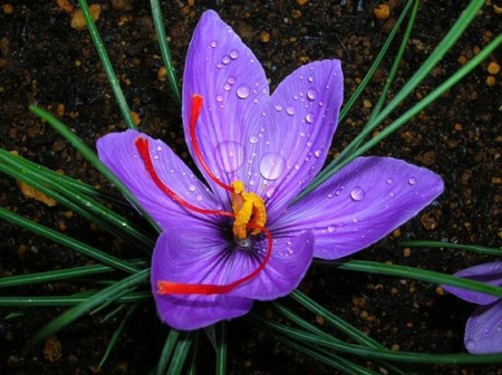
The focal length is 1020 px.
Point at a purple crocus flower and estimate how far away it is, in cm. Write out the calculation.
Pixel: (254, 182)
Edge pixels: (157, 242), (422, 169)
Apparent span = sqrt((422 - 157)^2 + (242 - 169)^2) = 275 px
Actual span: about 5.5 cm
Distance = focal length * actual span / apparent span = 1020 * 5.5 / 275 = 20.4 cm
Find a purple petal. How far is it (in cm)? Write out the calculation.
Pixel: (221, 95)
Edge pixels: (214, 12), (225, 195)
Apparent span = sqrt((225 - 214)^2 + (195 - 12)^2) = 183 px
Actual span: about 3.7 cm
Distance = focal length * actual span / apparent span = 1020 * 3.7 / 183 = 20.6 cm
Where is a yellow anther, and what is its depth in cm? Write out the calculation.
Pixel: (247, 211)
Edge pixels: (240, 181), (251, 233)
Apparent span = sqrt((251 - 240)^2 + (233 - 181)^2) = 53 px
Actual span: about 1.1 cm
Distance = focal length * actual span / apparent span = 1020 * 1.1 / 53 = 21.2 cm
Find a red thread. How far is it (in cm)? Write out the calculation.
Pixel: (215, 287)
Edge pixels: (160, 294), (271, 255)
Apparent span = sqrt((271 - 160)^2 + (294 - 255)^2) = 118 px
Actual span: about 2.1 cm
Distance = focal length * actual span / apparent span = 1020 * 2.1 / 118 = 18.2 cm
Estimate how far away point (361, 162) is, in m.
0.199
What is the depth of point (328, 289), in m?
0.269
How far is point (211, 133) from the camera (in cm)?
20.9
